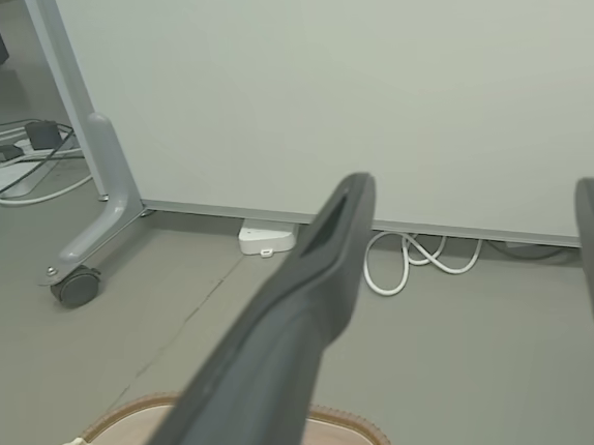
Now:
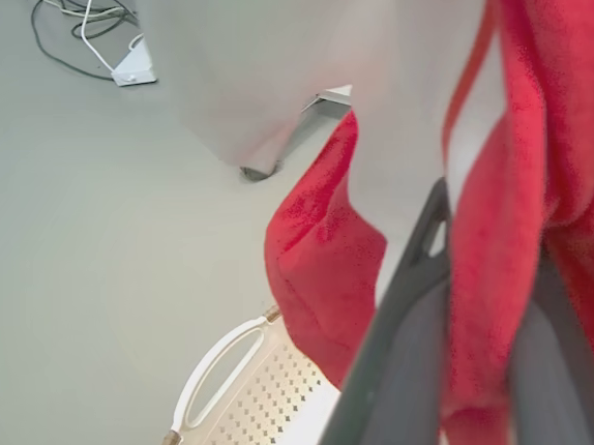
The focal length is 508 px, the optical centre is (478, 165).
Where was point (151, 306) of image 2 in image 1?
out of view
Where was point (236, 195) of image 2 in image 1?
[56, 320]
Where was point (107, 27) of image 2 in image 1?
out of view
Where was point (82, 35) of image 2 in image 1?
out of view
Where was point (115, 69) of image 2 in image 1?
out of view
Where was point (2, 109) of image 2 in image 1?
out of view
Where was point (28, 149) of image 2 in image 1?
out of view
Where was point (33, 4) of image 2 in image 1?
out of view
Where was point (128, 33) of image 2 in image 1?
out of view
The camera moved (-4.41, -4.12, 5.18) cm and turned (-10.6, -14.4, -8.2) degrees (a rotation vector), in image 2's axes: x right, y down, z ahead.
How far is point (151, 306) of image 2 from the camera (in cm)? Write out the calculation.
In image 1: out of view, so can't triangulate
Estimated depth ≈ 68.1 cm
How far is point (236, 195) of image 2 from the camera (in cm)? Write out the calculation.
In image 1: (56, 320)
Lens distortion: too large to triangulate
Estimated depth ≈ 84.1 cm
